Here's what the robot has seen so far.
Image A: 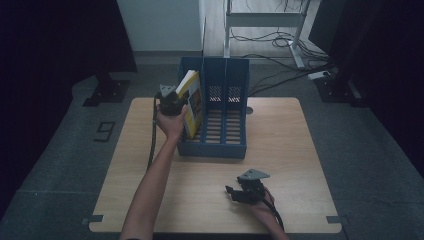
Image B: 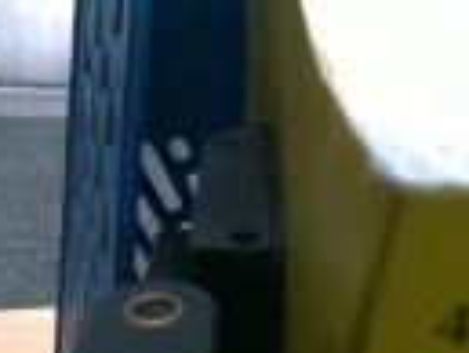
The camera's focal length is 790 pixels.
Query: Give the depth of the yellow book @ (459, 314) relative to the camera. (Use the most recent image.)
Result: 0.048 meters or so.
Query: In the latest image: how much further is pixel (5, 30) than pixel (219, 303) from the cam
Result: 1.568 meters more distance.
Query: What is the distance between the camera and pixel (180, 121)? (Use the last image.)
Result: I'd estimate 0.221 meters.
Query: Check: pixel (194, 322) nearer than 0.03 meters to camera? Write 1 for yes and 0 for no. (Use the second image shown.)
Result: 0
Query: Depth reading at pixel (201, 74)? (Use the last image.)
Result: It's about 0.212 meters away.
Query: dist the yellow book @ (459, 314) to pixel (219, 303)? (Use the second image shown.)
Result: I get 0.039 meters.
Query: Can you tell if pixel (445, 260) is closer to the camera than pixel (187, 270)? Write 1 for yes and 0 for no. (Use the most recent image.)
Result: 1
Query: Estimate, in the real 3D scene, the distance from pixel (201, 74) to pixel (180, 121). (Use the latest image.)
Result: approx 0.016 meters
